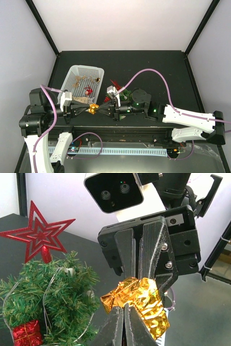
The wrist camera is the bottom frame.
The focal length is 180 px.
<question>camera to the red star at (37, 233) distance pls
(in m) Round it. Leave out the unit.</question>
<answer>0.23</answer>
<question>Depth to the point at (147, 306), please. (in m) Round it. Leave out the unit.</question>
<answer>0.10</answer>
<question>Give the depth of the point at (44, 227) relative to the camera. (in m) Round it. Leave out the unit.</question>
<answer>0.23</answer>
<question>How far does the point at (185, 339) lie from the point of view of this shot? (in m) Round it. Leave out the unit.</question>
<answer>0.55</answer>
